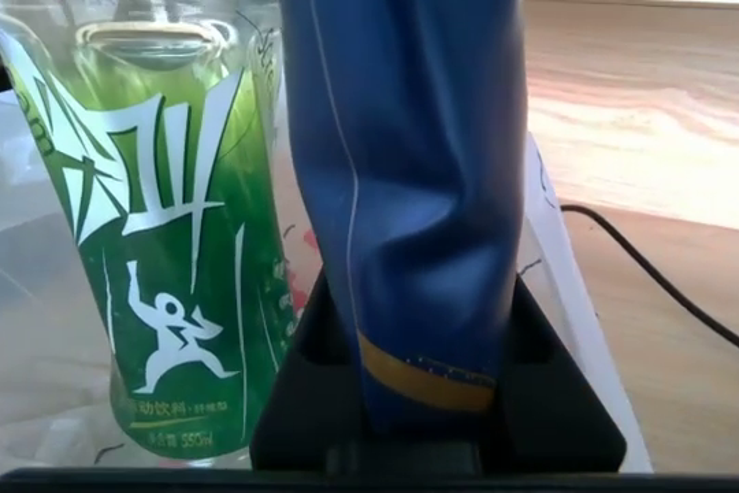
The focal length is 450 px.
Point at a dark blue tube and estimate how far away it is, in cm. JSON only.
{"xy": [405, 81], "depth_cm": 4.8}
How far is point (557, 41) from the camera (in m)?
0.391
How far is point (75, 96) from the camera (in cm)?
10.3
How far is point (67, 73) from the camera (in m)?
0.100
